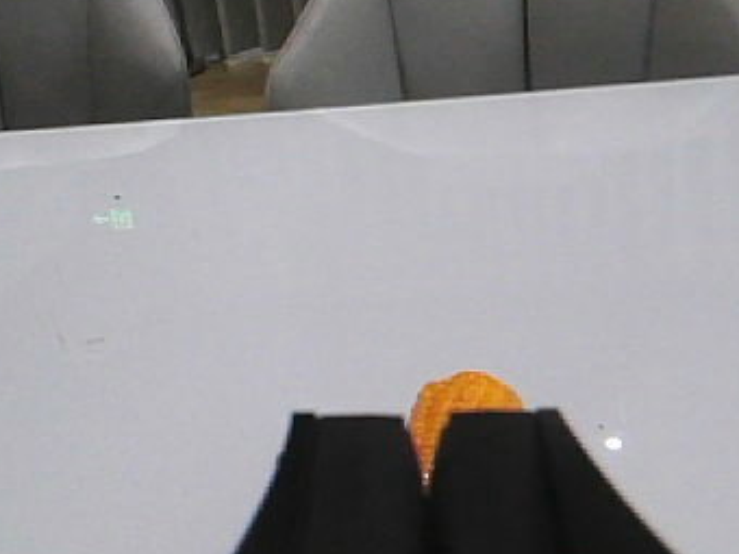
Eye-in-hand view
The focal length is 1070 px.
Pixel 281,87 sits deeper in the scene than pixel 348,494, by 0.905 m.
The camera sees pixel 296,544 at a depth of 0.095 m.
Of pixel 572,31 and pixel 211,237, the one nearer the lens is pixel 211,237.
